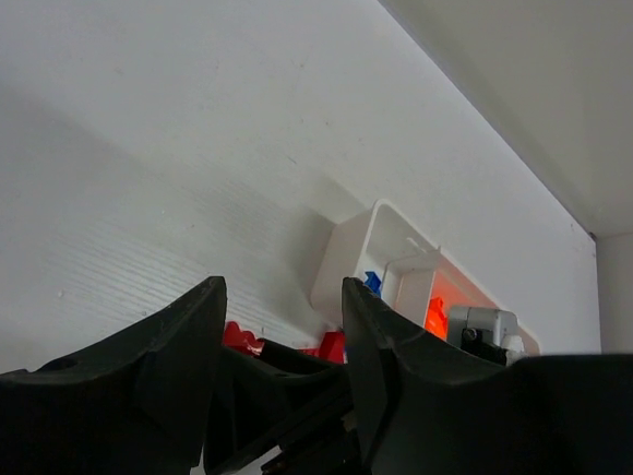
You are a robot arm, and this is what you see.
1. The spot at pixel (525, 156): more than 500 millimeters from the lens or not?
yes
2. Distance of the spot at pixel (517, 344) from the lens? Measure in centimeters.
about 19.0 centimeters
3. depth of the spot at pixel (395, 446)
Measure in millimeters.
about 71 millimeters
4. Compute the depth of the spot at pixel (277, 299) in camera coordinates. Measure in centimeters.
about 33.2 centimeters
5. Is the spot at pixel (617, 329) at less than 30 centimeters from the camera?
no
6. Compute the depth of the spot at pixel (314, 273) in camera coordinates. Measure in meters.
about 0.361 meters
